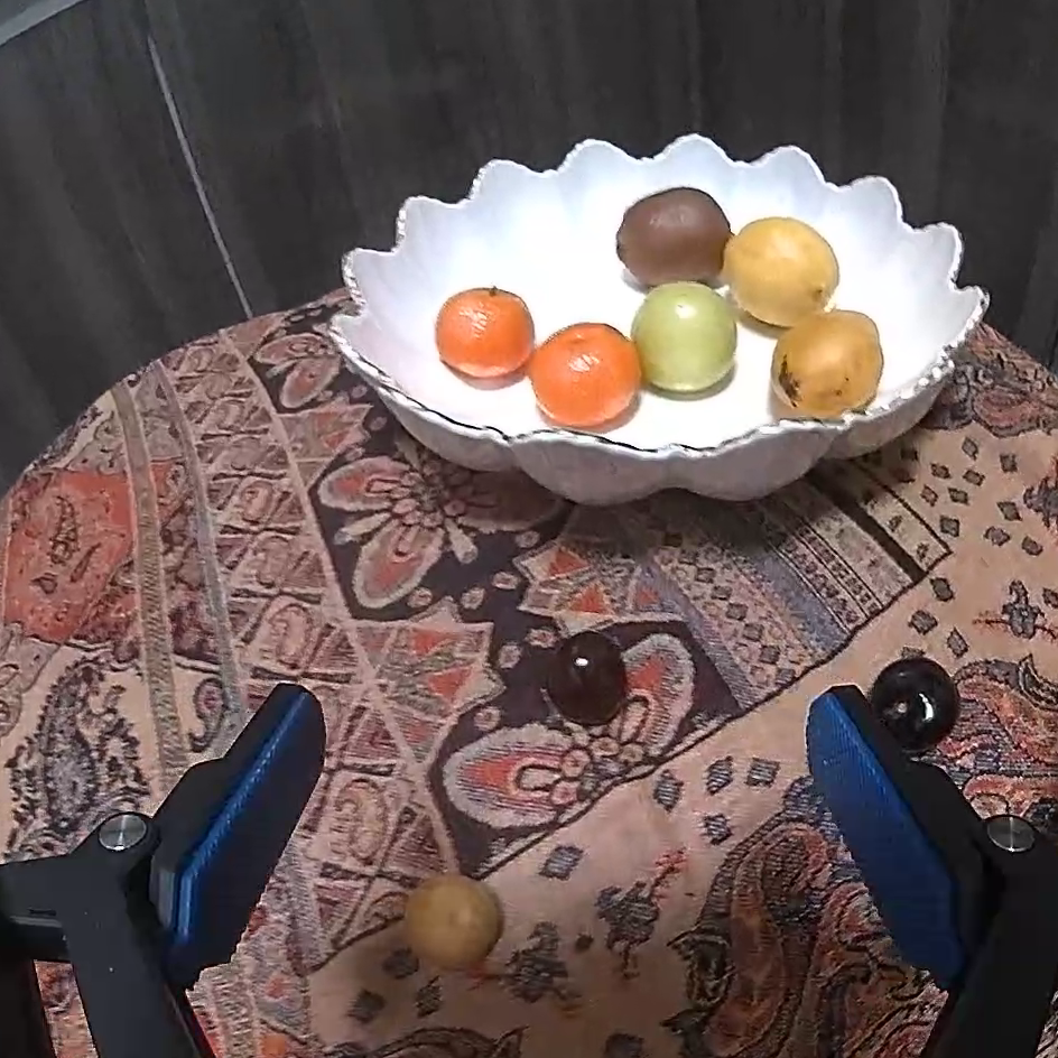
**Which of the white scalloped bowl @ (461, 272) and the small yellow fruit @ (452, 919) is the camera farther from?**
The white scalloped bowl

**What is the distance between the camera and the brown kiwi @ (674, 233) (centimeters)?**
33.1 cm

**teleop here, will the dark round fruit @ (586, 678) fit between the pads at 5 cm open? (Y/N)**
Y

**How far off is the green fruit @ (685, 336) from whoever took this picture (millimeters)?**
274 mm

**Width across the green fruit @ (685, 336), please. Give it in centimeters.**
4.4 cm

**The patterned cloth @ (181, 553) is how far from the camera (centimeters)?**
27.5 cm

